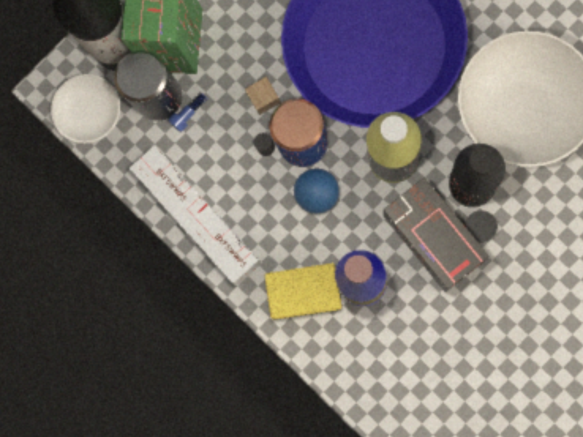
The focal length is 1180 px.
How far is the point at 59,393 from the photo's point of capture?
2.232 meters

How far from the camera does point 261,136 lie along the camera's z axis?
1515 millimetres

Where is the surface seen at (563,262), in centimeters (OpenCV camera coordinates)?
(34.5, 5.6, 150.5)

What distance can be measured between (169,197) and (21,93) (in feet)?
0.872

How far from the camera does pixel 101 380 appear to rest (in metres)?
2.229

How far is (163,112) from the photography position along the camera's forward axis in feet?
5.027

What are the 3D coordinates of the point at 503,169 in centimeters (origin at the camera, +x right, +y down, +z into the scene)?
(25.0, -5.8, 139.2)

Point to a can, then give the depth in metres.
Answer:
(147,85), 1.453 metres

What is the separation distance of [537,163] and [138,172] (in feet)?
1.669

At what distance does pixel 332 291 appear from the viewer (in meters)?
1.494

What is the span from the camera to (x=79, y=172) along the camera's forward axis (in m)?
2.282

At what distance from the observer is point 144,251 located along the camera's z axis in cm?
225.2

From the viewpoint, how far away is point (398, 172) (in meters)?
1.456

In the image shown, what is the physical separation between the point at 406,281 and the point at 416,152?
0.201m

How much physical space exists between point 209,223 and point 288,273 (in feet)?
0.393
